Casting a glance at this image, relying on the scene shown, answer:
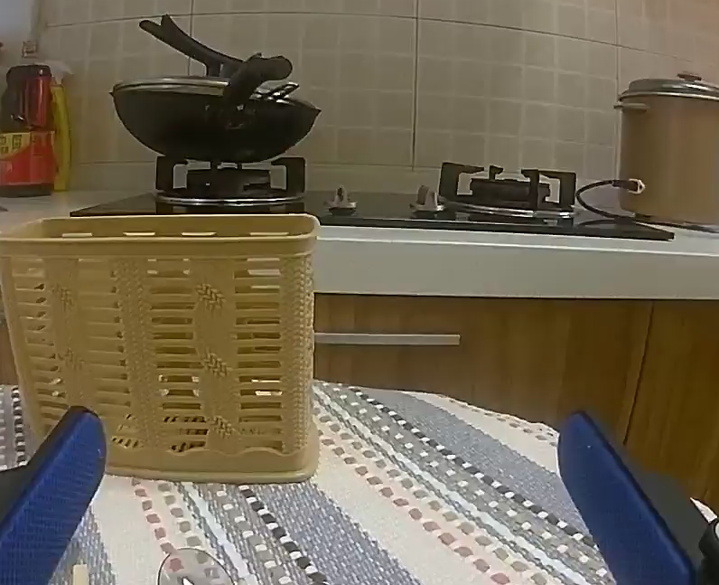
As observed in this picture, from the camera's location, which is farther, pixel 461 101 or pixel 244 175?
pixel 461 101

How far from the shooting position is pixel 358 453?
0.342 m

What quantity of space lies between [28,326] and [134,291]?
75 mm

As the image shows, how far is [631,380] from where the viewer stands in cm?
57.3

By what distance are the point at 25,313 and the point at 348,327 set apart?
307 mm

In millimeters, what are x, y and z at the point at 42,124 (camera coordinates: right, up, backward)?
(-565, 295, -844)

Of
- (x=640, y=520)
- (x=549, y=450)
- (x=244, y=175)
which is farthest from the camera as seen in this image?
(x=244, y=175)

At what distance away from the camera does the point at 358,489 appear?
306 millimetres

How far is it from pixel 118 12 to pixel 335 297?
0.860 metres

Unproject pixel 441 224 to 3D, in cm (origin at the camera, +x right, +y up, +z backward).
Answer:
(8.8, 7.2, -59.0)

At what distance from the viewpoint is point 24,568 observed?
0.069 m

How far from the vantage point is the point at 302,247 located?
0.272 m

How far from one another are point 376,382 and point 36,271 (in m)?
0.350

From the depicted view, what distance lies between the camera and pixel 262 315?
0.280 metres

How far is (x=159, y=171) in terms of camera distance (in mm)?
786

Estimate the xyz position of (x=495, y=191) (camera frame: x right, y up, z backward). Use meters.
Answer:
(0.198, 0.145, -0.782)

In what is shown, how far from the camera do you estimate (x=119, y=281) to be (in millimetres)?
267

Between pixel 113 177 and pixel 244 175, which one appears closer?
pixel 244 175

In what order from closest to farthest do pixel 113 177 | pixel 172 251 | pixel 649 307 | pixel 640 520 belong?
pixel 640 520
pixel 172 251
pixel 649 307
pixel 113 177

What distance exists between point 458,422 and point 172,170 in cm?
60.2

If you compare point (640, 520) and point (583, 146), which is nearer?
point (640, 520)

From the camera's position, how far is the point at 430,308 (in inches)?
20.58

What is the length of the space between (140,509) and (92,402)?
0.220 ft
